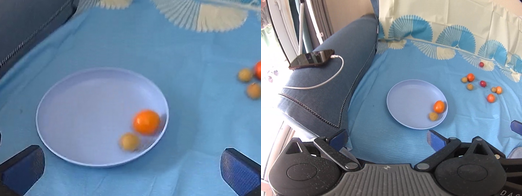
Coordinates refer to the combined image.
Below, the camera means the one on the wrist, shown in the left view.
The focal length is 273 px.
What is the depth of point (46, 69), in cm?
51.1
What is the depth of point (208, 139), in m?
0.381
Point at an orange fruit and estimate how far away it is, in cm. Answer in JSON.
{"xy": [146, 121], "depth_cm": 37.6}
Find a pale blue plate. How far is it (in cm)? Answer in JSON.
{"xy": [78, 110], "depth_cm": 41.8}
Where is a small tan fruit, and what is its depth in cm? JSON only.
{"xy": [129, 141], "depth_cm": 35.7}
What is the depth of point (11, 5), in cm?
48.2
